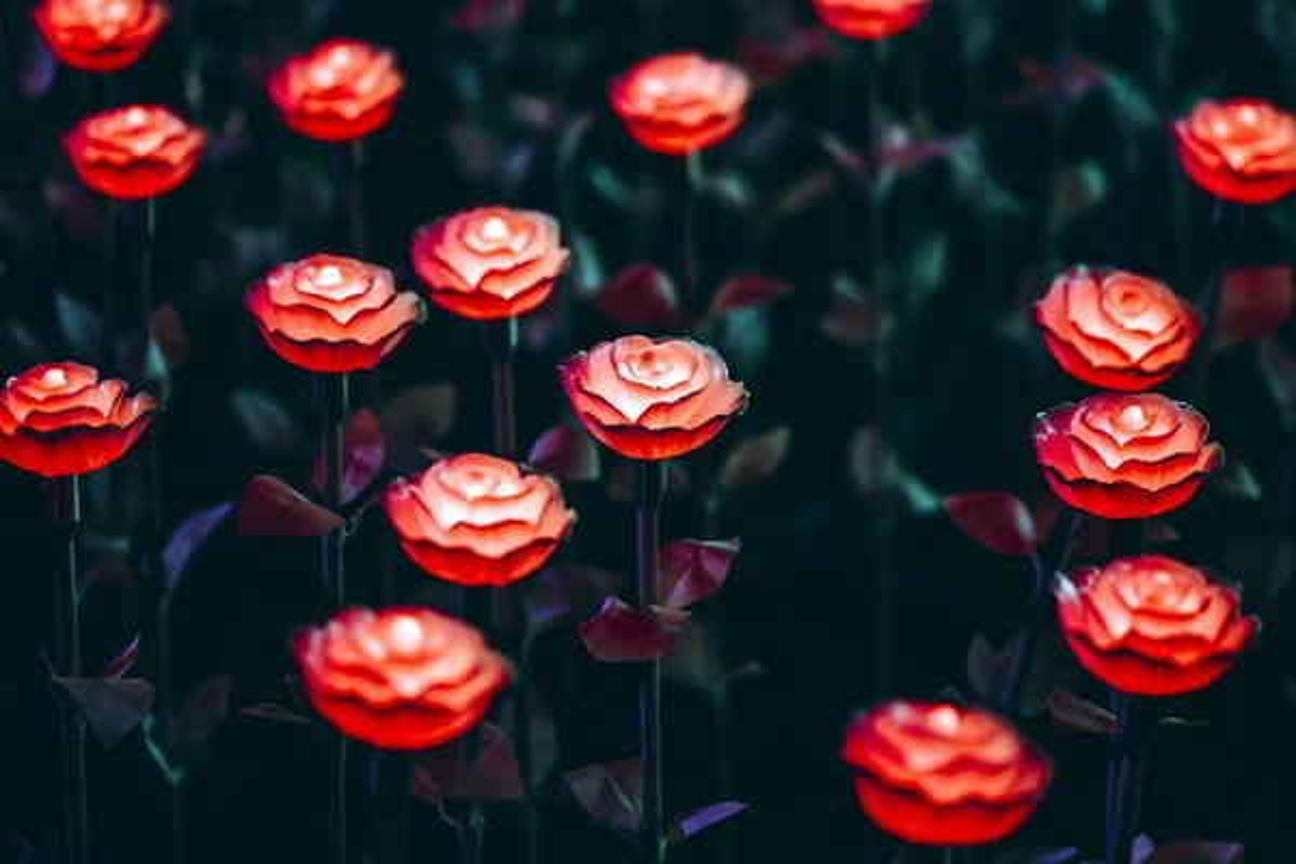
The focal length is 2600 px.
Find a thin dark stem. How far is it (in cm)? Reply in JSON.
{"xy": [880, 385], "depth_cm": 159.8}
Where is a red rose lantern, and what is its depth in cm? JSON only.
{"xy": [398, 675], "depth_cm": 106.7}
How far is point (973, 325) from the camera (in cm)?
182.4
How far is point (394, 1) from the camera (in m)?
2.010
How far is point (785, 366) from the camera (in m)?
1.796
